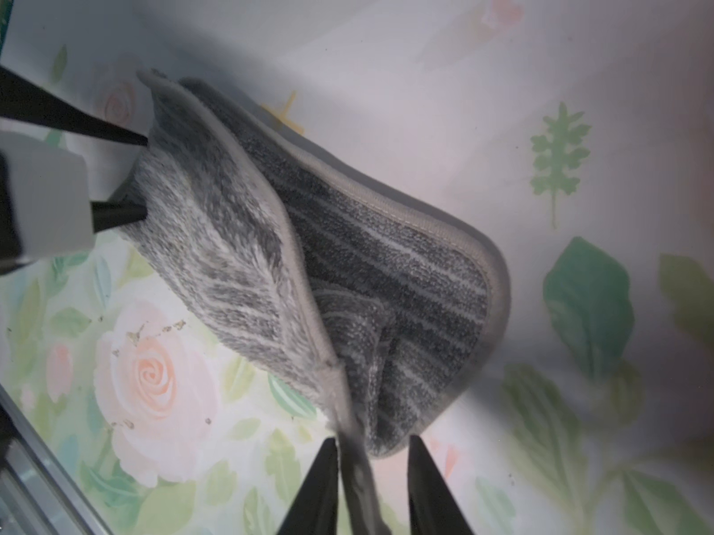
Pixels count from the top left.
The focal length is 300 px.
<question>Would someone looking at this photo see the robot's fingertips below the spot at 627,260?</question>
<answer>yes</answer>
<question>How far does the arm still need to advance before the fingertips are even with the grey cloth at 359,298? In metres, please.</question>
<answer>approx. 0.058m</answer>
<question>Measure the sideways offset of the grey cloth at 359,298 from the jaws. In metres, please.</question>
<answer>left 0.003m</answer>
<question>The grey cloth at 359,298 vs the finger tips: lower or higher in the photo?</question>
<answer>higher</answer>
